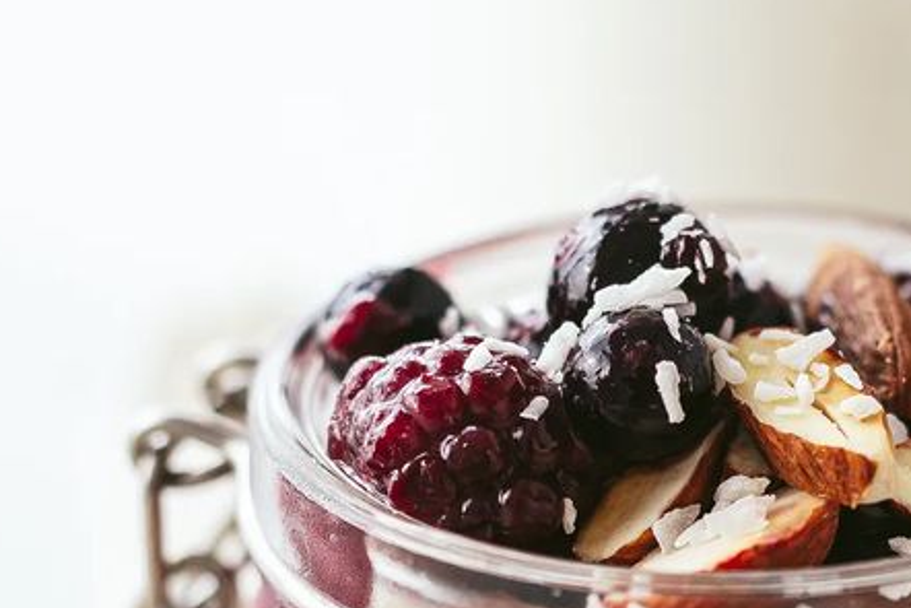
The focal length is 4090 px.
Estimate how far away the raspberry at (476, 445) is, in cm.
32.3
